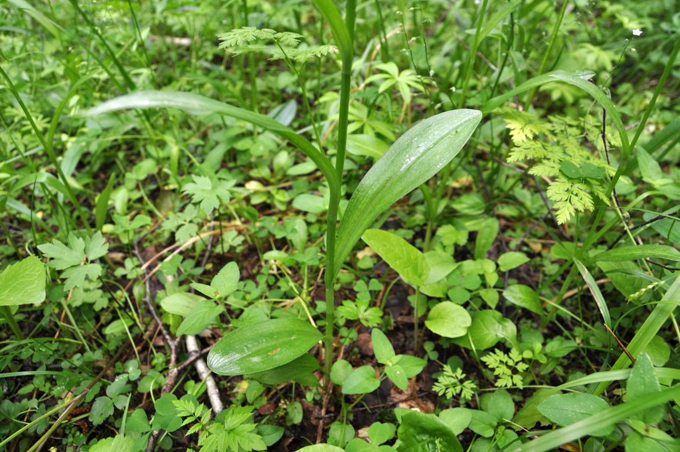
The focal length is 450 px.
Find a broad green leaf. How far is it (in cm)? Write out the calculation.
Location: (220, 108)
Edges: (88, 110), (334, 169)
Apparent span = √((334 − 88)² + (169 − 110)²) = 253 px
Physical span ≈ 13.0 cm
Depth = focal length × physical span / apparent span = 450 × 13.0 / 253 = 23.1 cm
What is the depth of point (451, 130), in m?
0.32
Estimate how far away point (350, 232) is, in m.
0.32
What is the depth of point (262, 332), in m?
0.34
